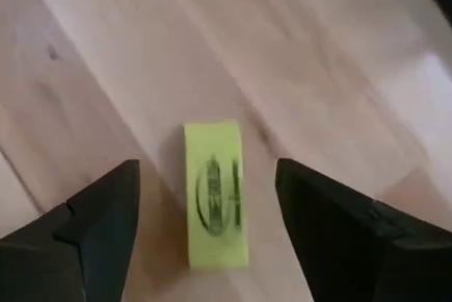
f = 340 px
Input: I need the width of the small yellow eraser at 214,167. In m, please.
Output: 0.019 m.
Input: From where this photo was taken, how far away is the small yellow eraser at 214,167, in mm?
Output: 117 mm.
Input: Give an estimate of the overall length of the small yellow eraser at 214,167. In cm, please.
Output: 4.9 cm.
